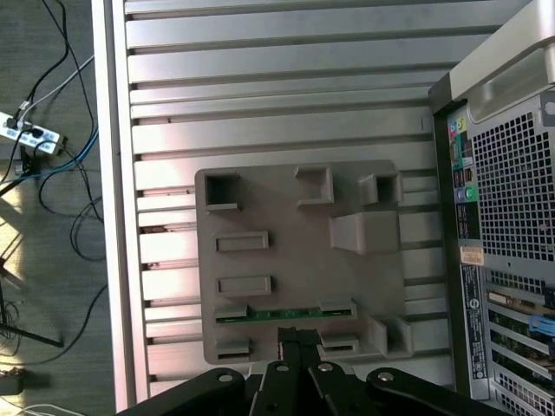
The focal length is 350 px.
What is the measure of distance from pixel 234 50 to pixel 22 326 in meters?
1.27

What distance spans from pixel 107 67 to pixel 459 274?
17.32 inches

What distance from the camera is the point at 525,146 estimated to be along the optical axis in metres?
0.26

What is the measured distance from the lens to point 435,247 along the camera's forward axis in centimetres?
37.7

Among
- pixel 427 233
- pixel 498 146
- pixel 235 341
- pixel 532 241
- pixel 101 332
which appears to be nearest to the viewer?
pixel 532 241

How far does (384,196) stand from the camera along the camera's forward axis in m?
0.36

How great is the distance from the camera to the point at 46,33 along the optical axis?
1.22 meters

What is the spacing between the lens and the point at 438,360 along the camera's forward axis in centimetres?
37.1

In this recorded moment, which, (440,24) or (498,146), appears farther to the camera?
(440,24)

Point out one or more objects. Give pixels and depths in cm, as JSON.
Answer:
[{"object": "grey holder tray", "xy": [295, 251], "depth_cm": 36.5}, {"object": "slatted aluminium table", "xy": [259, 96], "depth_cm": 38.0}, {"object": "power strip", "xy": [30, 134], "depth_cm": 116.1}]

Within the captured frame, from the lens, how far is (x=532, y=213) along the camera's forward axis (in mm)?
258

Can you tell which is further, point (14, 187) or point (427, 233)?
point (14, 187)

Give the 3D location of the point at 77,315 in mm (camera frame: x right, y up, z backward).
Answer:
(-683, -354, -1171)

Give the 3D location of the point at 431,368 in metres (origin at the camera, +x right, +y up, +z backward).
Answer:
(0.169, -0.169, -0.370)

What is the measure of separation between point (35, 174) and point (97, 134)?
0.25m

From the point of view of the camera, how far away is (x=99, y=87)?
1.228 ft

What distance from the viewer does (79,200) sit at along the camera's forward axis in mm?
1188

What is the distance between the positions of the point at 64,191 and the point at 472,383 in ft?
4.21
